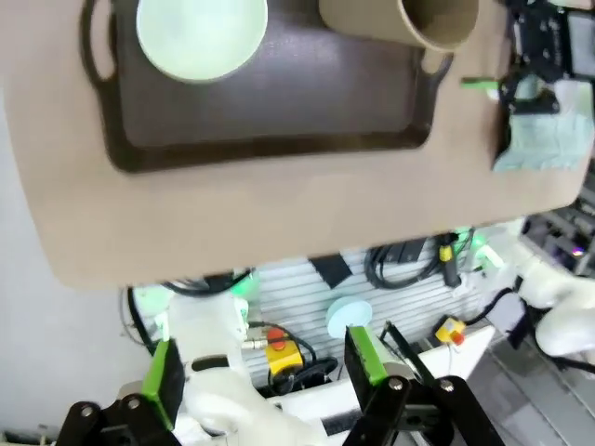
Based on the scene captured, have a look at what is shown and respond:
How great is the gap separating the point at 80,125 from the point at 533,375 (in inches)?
164.98

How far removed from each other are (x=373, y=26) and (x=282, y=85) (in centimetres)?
13.7

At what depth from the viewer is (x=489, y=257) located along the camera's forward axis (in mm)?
813

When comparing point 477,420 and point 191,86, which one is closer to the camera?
point 477,420

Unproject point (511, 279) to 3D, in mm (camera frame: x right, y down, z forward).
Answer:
(594, 131, 763)

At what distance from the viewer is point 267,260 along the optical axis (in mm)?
465

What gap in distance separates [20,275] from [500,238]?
187.8 centimetres

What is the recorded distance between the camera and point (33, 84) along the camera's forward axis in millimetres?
255

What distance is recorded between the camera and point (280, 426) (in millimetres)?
385

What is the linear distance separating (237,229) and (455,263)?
0.609m

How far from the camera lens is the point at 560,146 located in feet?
1.751

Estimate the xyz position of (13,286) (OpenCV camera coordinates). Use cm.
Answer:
(-131.5, 26.9, 120.3)

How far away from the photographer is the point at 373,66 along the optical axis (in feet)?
1.193

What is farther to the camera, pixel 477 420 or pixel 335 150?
pixel 335 150

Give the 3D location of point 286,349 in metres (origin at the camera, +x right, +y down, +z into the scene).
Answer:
(-0.007, 0.265, 0.716)

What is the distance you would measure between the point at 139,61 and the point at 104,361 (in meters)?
1.814

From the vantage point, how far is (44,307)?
4.301 feet

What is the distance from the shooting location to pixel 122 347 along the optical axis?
157.8cm

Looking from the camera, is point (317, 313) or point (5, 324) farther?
point (5, 324)

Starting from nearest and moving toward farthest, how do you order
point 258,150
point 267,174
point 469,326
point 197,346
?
point 258,150
point 267,174
point 197,346
point 469,326

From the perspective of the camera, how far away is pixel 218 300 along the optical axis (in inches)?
23.44

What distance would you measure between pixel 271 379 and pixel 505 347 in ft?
11.791

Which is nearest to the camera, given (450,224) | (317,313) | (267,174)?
(267,174)
